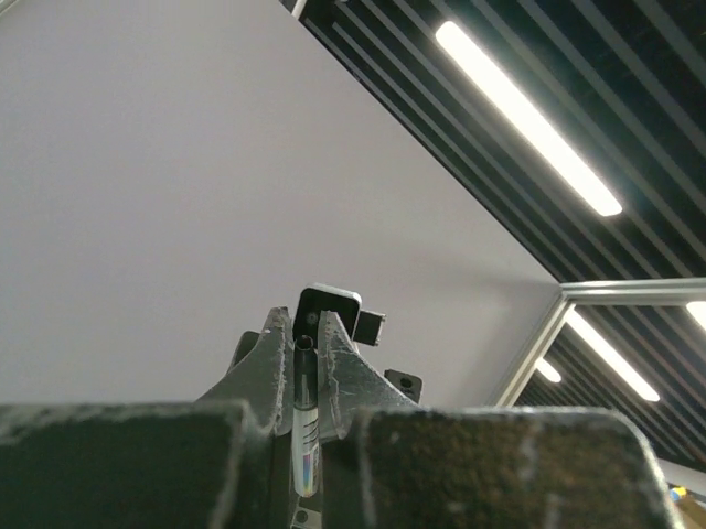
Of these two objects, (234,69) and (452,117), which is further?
(452,117)

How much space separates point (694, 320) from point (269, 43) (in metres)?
2.779

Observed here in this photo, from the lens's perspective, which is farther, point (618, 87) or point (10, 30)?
point (618, 87)

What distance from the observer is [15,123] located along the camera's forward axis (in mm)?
643

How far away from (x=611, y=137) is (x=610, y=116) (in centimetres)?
9.7

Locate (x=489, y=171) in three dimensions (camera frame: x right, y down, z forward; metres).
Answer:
(0.775, -0.537, 2.797)

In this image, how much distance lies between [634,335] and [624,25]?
1891 millimetres

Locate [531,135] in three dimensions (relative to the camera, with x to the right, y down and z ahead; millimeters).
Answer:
(880, -646, 2433)

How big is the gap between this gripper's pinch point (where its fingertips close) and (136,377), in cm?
62.8

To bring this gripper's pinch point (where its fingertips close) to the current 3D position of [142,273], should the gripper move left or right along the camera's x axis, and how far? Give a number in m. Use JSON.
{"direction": "left", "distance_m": 0.303}

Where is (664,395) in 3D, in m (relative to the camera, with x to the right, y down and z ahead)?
(2.002, 0.844, 3.205)

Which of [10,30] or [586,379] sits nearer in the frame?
[10,30]

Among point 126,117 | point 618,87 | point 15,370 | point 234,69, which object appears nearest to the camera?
point 15,370

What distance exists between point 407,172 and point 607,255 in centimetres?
222.5

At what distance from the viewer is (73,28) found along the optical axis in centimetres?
67.7

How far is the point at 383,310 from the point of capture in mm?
821

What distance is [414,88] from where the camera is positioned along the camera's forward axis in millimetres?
2774

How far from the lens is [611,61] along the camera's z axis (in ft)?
6.715

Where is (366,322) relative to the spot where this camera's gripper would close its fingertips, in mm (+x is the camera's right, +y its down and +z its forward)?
(22, 21, 182)

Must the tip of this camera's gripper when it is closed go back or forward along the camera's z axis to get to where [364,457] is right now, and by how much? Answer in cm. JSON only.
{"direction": "back", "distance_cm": 11.2}

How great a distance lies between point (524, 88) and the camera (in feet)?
7.654

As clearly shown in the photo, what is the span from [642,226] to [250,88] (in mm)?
2253

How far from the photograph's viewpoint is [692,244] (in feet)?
7.453

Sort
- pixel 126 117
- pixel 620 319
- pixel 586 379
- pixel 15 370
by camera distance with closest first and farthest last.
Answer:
pixel 15 370 → pixel 126 117 → pixel 620 319 → pixel 586 379

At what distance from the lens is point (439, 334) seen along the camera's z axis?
0.853 metres

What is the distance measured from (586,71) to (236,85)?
5.962 ft

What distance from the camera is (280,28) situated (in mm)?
793
